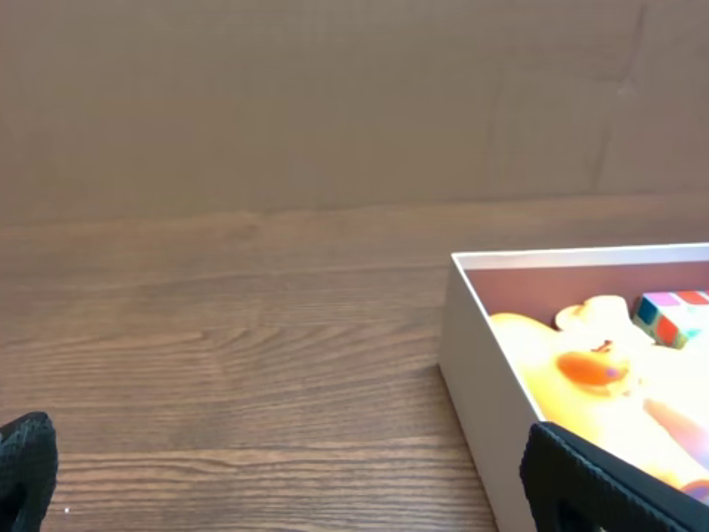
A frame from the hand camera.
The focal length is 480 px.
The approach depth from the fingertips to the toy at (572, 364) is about 13.0 centimetres.
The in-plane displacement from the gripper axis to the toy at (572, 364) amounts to 14.6 centimetres to the right and 8.2 centimetres down.
